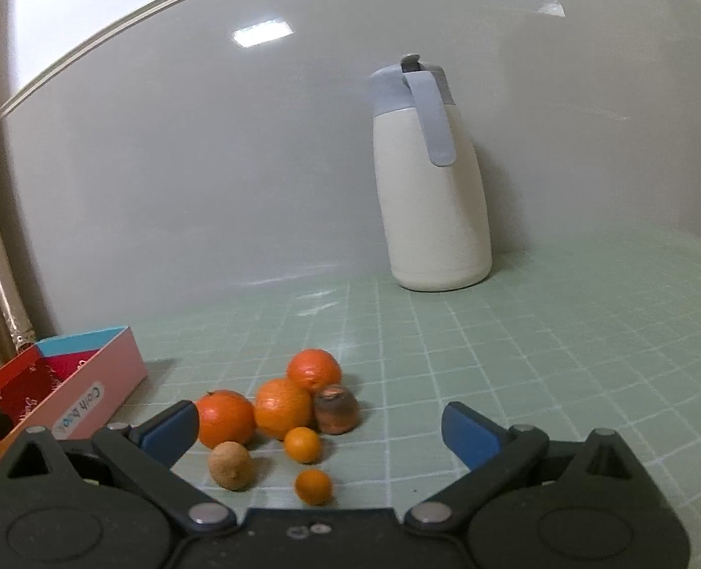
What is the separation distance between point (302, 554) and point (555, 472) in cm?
6.6

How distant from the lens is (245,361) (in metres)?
0.345

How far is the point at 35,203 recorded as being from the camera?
55.9 centimetres

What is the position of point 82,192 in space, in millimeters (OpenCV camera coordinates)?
(-481, -180, 547)

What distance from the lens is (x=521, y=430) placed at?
8.6 centimetres

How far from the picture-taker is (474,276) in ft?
1.359

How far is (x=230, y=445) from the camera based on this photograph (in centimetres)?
18.5

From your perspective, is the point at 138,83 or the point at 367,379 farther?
the point at 138,83

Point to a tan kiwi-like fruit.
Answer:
[231, 464]

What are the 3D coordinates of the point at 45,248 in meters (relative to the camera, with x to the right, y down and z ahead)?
(-0.616, -0.090, 0.584)

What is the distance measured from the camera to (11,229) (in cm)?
56.6

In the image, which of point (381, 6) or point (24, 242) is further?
point (24, 242)

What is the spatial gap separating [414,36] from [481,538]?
22.47 inches

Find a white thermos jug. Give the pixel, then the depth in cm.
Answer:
(432,185), 38.0 cm

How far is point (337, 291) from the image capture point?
495 mm

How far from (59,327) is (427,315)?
2.470 ft

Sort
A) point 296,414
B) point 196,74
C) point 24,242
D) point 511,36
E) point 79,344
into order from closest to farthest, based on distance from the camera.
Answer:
1. point 296,414
2. point 79,344
3. point 511,36
4. point 196,74
5. point 24,242

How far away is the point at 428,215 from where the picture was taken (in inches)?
15.47

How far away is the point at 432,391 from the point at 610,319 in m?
0.185

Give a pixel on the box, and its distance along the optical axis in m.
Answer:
[93, 392], 0.252 m

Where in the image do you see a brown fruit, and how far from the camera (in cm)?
(336, 409), 21.6 cm
